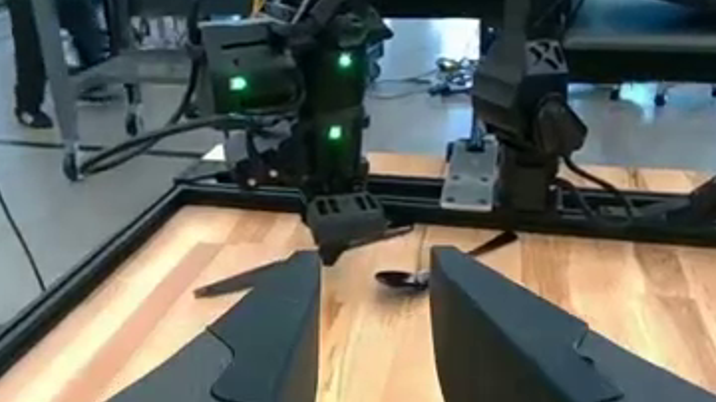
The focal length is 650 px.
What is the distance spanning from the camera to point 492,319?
7.9 cm

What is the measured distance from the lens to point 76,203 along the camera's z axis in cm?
256.4

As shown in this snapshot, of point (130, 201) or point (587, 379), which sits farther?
point (130, 201)

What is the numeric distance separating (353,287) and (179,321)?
5.82 inches

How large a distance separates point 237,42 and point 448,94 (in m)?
3.348

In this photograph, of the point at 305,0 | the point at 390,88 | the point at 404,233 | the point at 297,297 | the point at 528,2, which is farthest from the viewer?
the point at 390,88

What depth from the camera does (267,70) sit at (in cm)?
45.1

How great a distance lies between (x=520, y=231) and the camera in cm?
64.6

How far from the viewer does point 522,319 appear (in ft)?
0.260

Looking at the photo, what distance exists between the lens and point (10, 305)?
1930 millimetres

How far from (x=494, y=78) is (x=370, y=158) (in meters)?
0.260

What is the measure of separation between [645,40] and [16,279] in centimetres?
199.2

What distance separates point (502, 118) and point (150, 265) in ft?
1.162

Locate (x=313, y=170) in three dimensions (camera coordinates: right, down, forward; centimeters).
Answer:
(-3.6, -2.5, 51.4)

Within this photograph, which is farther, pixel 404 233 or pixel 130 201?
pixel 130 201

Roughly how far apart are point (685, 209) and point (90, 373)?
53.5 centimetres

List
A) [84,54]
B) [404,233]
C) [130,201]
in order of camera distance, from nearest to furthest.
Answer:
[404,233]
[130,201]
[84,54]

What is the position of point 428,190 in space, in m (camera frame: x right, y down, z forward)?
(0.076, -0.013, 0.715)

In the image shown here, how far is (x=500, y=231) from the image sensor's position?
0.647 metres

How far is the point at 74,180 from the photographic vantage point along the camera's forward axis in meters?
2.767

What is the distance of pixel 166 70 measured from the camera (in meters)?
3.104

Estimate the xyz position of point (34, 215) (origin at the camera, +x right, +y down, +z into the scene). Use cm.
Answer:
(-127.2, 5.9, 246.1)

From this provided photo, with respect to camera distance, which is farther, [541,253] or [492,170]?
[492,170]
